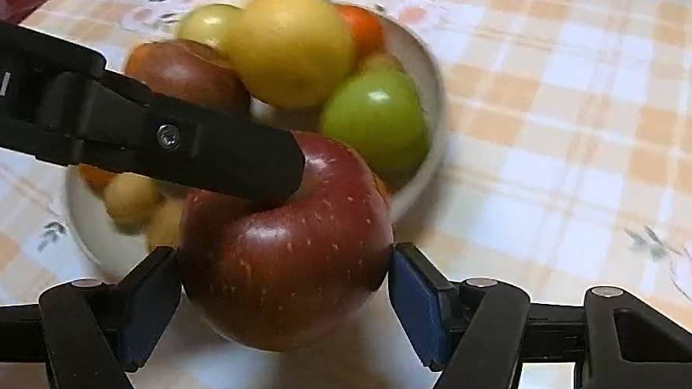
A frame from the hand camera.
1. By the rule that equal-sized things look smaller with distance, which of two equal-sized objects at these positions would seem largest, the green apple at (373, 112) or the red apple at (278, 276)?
the red apple
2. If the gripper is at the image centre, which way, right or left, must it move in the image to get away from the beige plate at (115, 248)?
right
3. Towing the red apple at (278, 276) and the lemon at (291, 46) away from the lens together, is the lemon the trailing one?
no
